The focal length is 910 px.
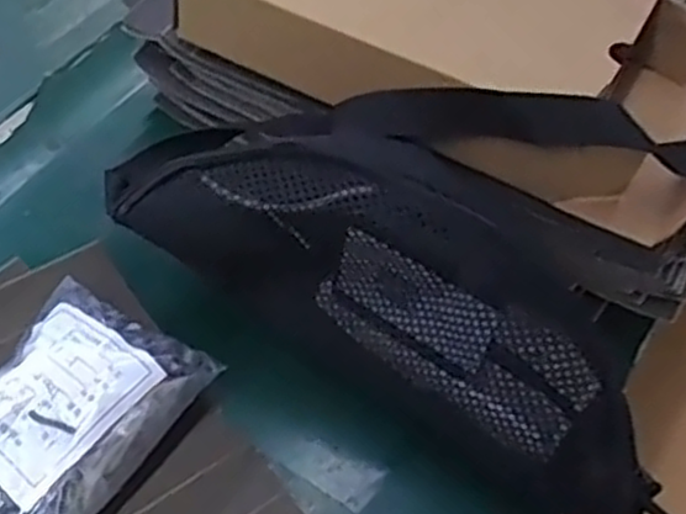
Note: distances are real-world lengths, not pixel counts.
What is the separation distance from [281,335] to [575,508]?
157mm

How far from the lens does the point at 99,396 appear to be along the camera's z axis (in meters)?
0.398

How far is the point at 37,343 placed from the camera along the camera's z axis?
16.31 inches

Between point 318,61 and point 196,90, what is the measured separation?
0.108 metres

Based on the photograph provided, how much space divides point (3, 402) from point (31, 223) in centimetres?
15.4

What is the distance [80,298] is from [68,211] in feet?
0.302

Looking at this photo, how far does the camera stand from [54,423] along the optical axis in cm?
38.8

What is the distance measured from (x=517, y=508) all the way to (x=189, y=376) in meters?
0.166

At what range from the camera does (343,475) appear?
0.455 meters

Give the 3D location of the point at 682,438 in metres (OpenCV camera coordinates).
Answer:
(0.251, 0.136, 0.745)

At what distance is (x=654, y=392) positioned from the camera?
29.23 inches

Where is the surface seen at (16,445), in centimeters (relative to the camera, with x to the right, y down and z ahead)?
(-14.4, 8.4, 38.6)

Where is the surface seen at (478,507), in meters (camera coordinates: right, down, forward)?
(0.062, 0.120, 0.458)

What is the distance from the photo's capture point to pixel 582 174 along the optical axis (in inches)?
18.39

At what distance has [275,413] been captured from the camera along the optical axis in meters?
0.475

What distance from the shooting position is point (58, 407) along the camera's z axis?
0.391 metres

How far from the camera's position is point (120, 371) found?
16.06 inches

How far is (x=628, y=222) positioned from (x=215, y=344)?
0.717 ft
